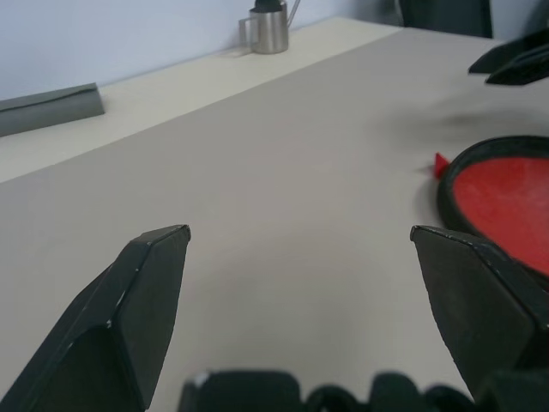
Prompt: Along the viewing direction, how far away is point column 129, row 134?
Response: Close to 48.3 cm.

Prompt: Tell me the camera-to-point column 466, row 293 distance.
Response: About 7.5 cm.

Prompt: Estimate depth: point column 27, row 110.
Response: 50.3 cm or so.

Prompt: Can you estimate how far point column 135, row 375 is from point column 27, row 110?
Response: My estimate is 58.4 cm.

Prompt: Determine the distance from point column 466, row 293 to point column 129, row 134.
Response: I get 49.4 cm.

